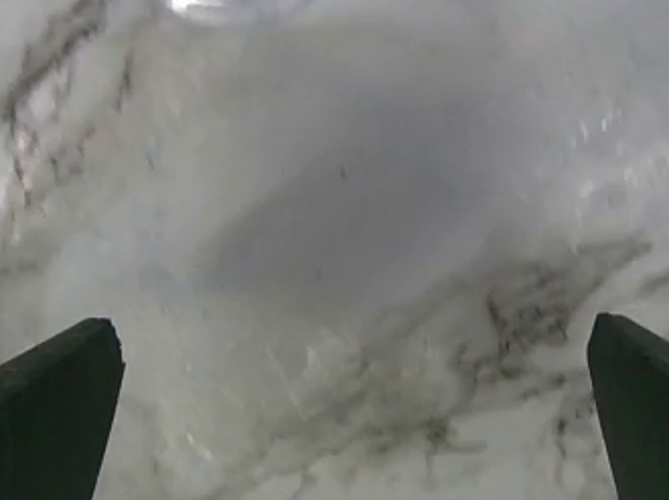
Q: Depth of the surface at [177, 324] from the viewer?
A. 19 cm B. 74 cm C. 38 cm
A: A.
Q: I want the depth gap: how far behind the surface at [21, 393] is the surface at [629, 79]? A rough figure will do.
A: 5 cm
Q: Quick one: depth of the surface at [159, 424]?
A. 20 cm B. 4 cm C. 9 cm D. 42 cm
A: A.
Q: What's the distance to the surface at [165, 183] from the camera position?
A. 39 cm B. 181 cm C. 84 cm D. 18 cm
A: D.
